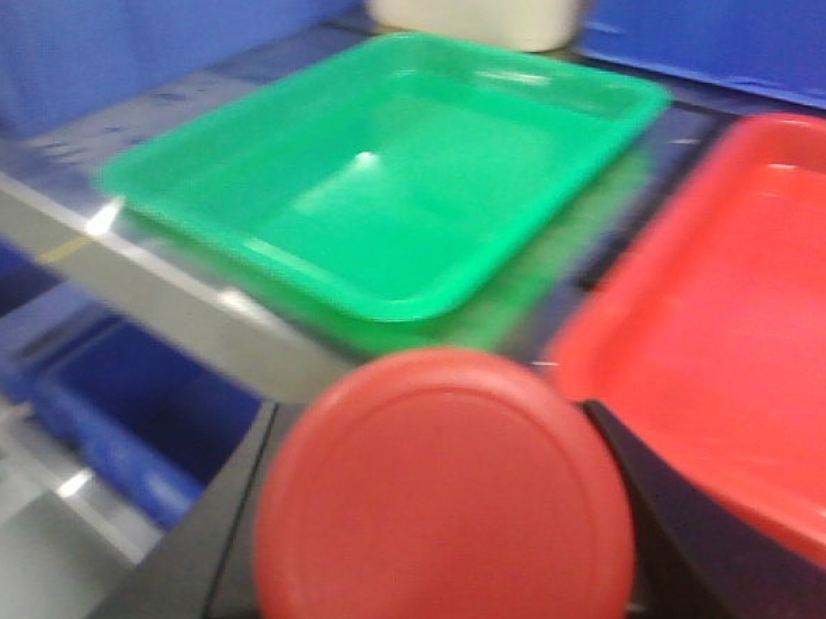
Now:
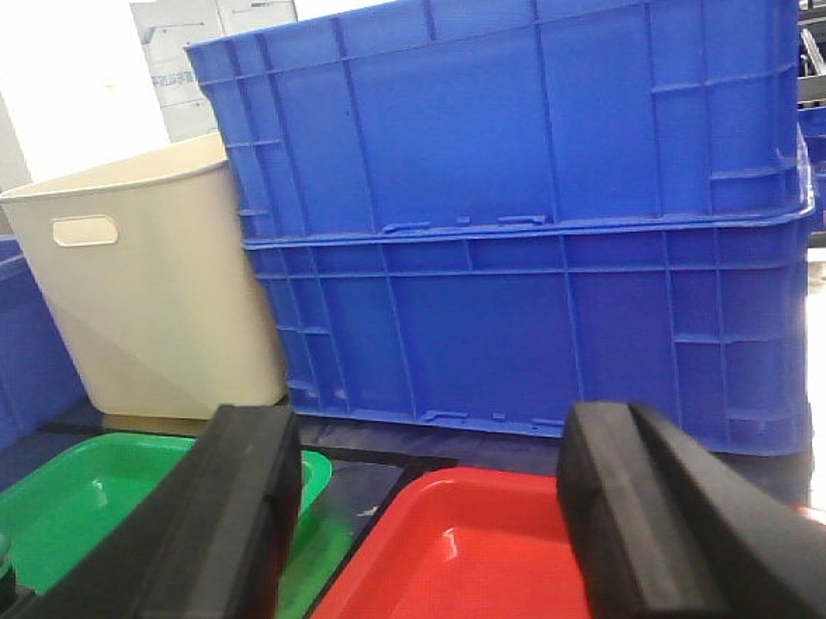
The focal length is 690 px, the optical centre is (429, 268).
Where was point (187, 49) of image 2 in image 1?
out of view
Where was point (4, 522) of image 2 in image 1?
[340, 81]
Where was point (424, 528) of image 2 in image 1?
[764, 158]
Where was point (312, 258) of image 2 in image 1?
out of view
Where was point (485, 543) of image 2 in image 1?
[818, 183]
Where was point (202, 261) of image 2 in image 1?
out of view
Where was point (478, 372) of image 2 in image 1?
[818, 42]
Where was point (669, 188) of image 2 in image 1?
out of view
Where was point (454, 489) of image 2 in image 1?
[800, 131]
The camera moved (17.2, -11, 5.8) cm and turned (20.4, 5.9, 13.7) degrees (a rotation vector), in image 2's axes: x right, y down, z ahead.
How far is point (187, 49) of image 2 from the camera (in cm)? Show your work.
Match in image 1: out of view, so can't triangulate
Depth by eye ≈ 52.9 cm
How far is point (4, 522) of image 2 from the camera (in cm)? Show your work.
Match in image 1: (340, 81)
Lens distortion: small
With the camera's turn undone = (340, 81) rotated by (-20.4, -5.9, -13.7) degrees = (257, 363)
Disparity in x = 257 - 4 = 253 px
Pixels from centre = 257 - 429 = -172 px
Depth = (focal length × move right - pixels from centre × move ahead) / disparity = (690 × 17.2 - (-172) × 5.8) / 253 = (11868 - (-997.6)) / 253 = 12865.6 / 253 = 50.9 cm
